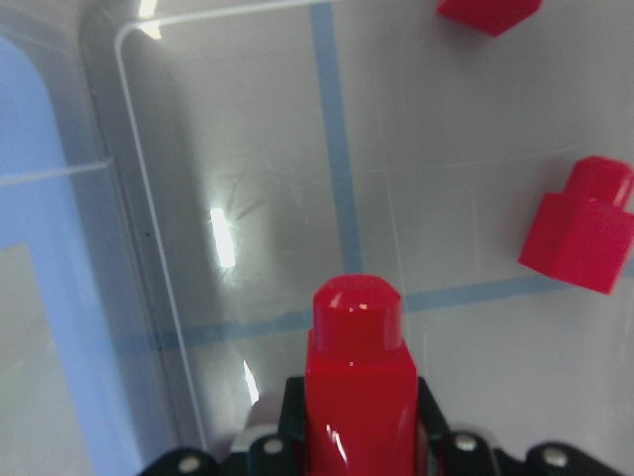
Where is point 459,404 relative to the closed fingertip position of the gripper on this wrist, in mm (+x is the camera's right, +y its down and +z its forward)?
(63, 31, 88)

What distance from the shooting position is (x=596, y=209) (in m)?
0.20

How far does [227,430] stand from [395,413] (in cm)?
14.8

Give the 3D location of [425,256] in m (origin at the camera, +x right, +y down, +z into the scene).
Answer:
(0.053, 0.008, 0.229)

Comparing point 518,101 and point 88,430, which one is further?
point 518,101

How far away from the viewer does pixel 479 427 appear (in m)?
0.25

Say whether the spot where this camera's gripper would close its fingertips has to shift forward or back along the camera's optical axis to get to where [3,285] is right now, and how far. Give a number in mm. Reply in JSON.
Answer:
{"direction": "back", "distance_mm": 23}

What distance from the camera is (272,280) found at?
228 millimetres

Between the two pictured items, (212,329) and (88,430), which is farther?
(212,329)

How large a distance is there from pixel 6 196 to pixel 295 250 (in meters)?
0.12

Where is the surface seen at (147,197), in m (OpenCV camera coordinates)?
(-0.081, -0.020, 0.216)

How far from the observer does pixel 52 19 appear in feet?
0.60

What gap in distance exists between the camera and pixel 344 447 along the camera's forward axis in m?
0.13

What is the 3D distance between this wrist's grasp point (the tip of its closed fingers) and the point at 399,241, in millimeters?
92

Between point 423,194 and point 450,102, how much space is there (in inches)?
1.74

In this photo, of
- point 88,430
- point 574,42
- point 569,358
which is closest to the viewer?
point 88,430

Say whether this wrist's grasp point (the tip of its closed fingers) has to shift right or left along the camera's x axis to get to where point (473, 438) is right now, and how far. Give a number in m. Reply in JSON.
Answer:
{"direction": "right", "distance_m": 0.025}

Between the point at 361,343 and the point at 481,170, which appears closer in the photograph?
the point at 361,343

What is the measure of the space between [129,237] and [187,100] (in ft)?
0.23

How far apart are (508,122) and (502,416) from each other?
156mm

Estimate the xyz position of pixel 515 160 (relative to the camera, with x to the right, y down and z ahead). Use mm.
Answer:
(94, -38, 221)

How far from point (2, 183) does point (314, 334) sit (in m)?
0.11

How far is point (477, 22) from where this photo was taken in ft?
0.65

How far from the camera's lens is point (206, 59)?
205mm

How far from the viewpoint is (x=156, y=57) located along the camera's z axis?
203 mm

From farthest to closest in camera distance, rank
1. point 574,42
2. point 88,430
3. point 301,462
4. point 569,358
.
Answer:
point 569,358
point 574,42
point 88,430
point 301,462

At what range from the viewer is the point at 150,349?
22.8 cm
